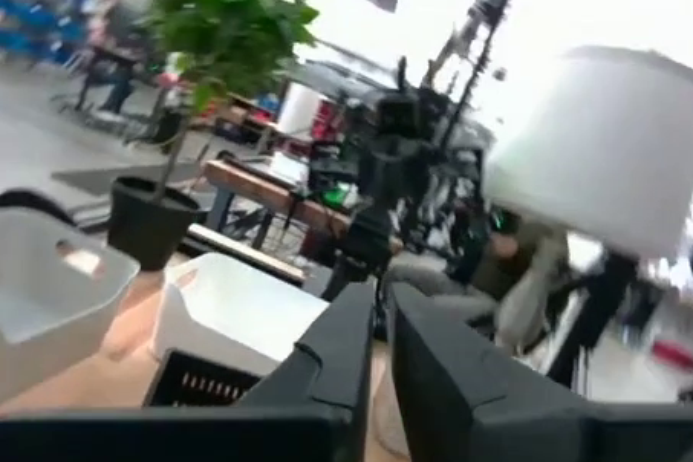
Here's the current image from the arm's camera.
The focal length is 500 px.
How big is the sideways gap from the hand to the black slotted basket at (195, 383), and which way (m)?
Answer:
0.125 meters to the left.
The black slotted basket - up or down from the tool axis in the wrist image?
Answer:
Down.
Camera-to-black slotted basket range (m)?
Answer:
Approx. 0.390 meters.
